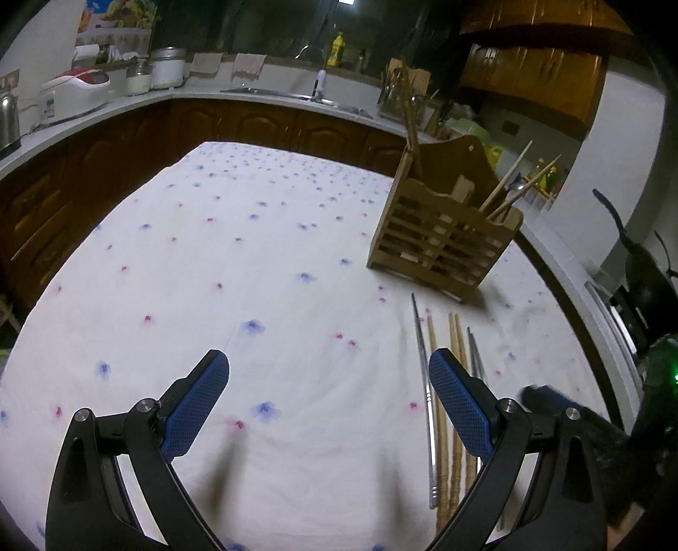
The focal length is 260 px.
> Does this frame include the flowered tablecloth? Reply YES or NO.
YES
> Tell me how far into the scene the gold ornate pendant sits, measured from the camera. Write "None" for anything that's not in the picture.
None
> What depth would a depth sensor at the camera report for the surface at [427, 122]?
Approximately 1.380 m
